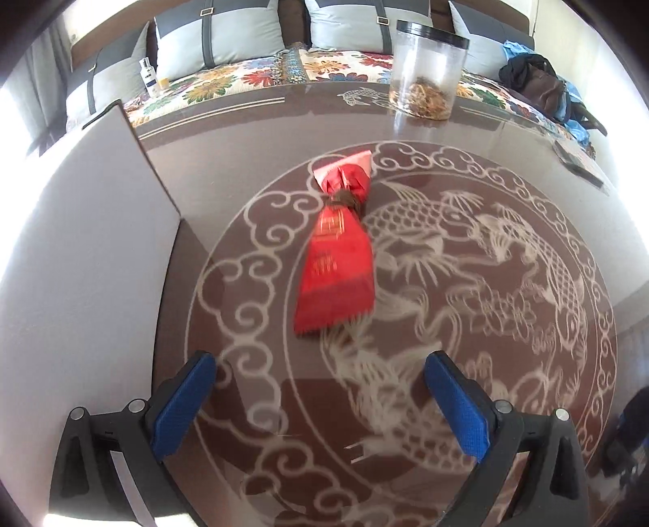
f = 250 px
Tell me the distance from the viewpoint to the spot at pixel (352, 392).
10.6 centimeters
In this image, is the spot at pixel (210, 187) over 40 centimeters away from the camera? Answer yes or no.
no
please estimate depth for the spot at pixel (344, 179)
13.8 centimeters
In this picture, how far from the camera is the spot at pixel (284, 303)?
12.7 centimeters
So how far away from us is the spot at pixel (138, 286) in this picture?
10.7 centimeters
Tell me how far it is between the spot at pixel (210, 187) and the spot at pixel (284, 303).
11.7 centimeters
